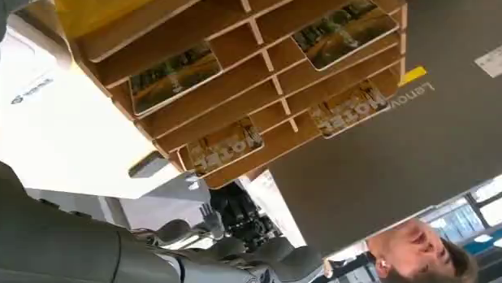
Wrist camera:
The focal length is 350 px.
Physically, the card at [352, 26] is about 53 mm in length.
